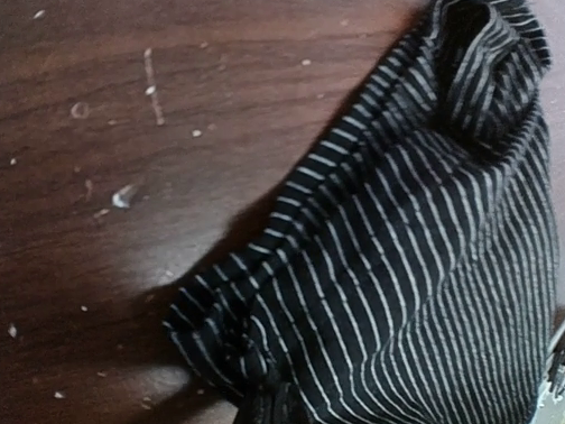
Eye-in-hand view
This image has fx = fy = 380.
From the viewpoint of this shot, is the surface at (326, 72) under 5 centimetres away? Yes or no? No
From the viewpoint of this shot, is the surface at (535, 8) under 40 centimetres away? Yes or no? Yes
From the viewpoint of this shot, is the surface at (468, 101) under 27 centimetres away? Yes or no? Yes
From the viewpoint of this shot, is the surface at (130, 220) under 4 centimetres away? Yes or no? No
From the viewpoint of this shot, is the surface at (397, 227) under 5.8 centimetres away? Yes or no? No
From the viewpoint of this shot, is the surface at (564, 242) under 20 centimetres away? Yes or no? No
